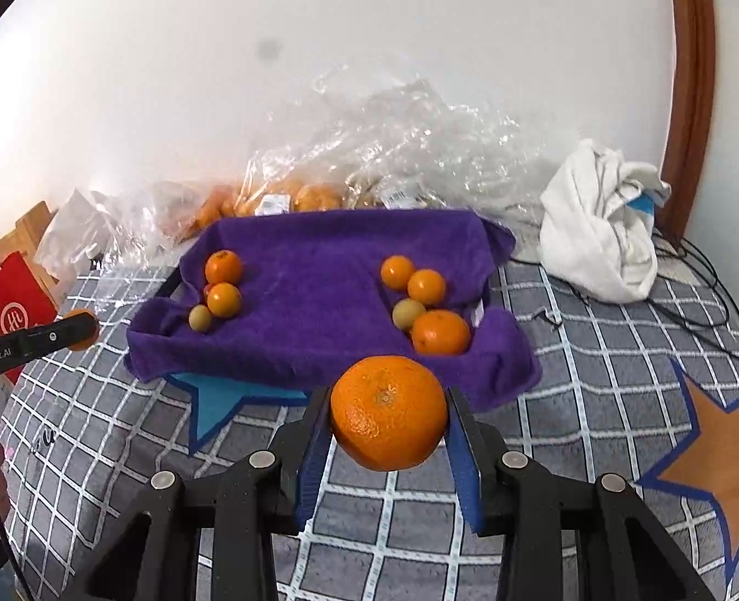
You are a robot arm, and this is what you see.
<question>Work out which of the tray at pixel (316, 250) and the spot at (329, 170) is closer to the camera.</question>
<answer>The tray at pixel (316, 250).</answer>
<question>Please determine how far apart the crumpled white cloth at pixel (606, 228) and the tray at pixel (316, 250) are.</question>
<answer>30.6 cm.</answer>
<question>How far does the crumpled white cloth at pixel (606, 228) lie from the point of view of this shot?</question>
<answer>24.3 cm.</answer>
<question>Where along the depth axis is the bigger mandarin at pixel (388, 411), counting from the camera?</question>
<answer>9.8 cm.</answer>
